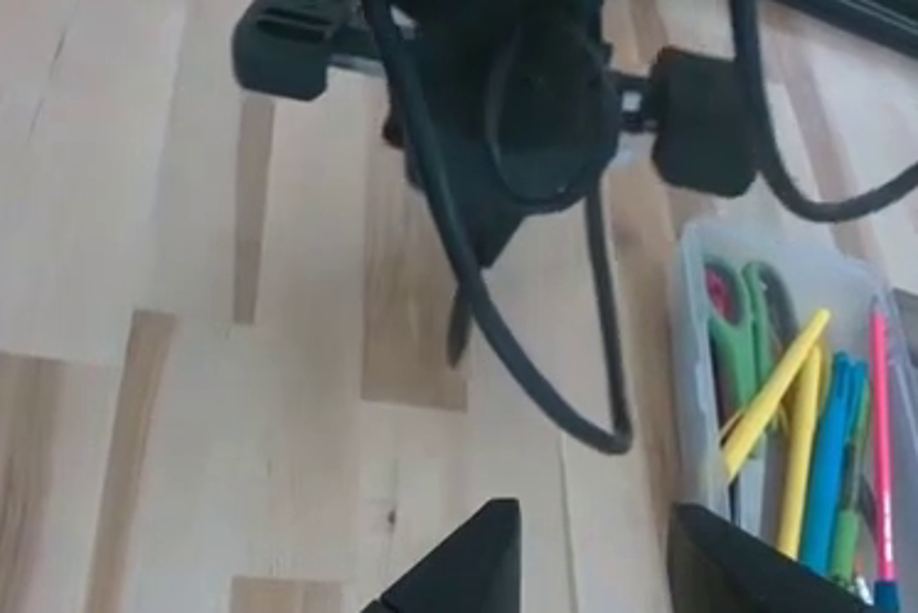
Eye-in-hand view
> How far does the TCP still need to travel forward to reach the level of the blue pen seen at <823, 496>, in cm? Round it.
24 centimeters
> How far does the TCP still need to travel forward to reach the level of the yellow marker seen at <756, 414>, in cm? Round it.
25 centimeters
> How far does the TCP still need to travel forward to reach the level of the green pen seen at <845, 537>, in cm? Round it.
23 centimeters
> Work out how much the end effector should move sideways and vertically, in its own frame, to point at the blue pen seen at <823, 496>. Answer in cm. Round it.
right by 13 centimeters; down by 12 centimeters
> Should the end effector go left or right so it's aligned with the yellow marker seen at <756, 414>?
right
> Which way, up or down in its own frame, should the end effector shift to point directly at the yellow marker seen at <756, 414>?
down
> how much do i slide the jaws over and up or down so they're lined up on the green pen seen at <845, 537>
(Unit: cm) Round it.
right by 14 centimeters; down by 14 centimeters
